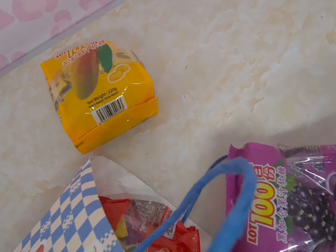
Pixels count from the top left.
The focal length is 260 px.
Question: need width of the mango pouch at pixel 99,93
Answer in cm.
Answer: It's about 13.1 centimeters across.

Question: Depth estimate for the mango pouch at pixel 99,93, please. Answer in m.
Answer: Close to 0.336 meters.

